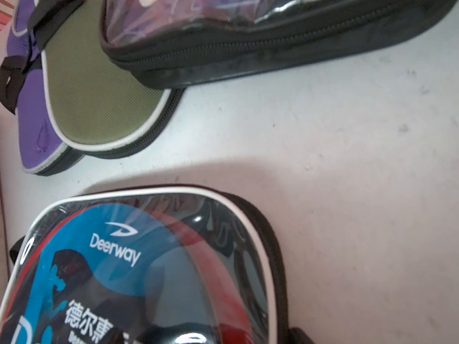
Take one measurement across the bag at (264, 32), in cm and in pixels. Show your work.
Real span ≈ 14.7 cm
Edge pixels: (101, 32), (421, 32)
Span in pixels = 421 - 101 = 320 px
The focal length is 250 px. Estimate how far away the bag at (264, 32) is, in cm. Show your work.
Distance from the camera = focal length × real span / span in pixels = 250 × 14.7 / 320 = 11.5 cm
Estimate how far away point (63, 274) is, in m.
0.13
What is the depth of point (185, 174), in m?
0.14
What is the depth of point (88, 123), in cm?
15.8
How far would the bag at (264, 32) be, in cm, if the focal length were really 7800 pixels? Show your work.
Distance from the camera = focal length × real span / span in pixels = 7800 × 14.7 / 320 = 358.3 cm
